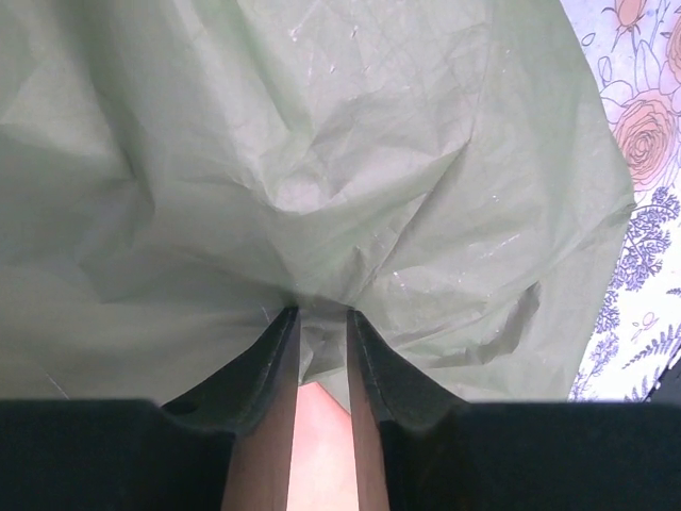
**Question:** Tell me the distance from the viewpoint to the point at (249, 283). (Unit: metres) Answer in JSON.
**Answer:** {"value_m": 0.128}

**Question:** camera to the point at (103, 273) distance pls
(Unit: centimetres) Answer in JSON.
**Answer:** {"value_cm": 11.5}

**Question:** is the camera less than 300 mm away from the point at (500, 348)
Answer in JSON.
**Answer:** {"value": true}

